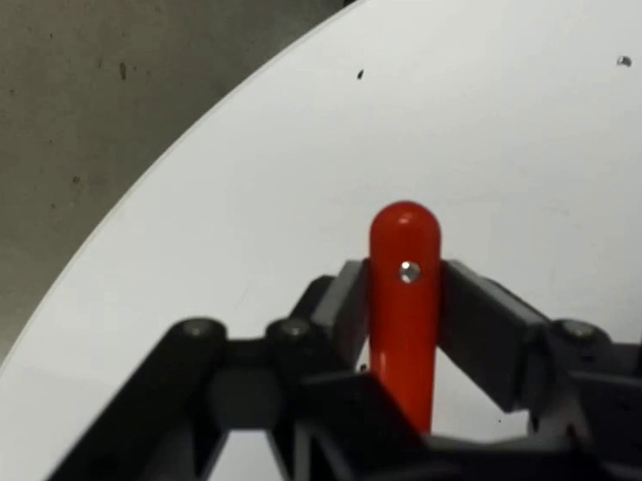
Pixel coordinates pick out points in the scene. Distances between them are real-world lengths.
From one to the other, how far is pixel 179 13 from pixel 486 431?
906mm

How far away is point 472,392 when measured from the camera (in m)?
0.269

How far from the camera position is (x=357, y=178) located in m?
0.268

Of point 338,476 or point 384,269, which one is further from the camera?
point 384,269

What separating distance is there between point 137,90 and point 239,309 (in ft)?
2.730

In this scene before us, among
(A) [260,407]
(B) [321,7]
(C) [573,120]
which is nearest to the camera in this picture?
(A) [260,407]

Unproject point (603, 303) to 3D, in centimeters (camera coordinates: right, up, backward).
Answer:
(11.4, -2.6, -26.4)

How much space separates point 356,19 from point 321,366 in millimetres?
194

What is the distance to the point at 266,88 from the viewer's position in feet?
0.879

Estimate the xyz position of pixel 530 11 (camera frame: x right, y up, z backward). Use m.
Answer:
(0.085, 0.094, -0.260)

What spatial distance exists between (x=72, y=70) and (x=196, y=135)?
0.861m

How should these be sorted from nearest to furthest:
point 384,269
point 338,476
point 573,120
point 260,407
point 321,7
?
point 338,476, point 260,407, point 384,269, point 573,120, point 321,7

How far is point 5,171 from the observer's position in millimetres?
1036

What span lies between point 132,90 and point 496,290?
96.8 cm

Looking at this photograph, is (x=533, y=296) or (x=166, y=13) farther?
(x=166, y=13)

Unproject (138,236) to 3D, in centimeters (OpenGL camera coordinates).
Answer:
(-8.1, 0.2, -27.5)

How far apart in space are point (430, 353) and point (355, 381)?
0.070 meters

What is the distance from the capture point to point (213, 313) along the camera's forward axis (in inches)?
10.80

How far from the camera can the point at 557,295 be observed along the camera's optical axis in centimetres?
26.5

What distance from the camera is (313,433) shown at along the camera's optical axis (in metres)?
0.092

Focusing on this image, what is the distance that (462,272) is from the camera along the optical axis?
15.6cm

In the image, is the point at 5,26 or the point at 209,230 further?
the point at 5,26

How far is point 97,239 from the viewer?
0.906 ft
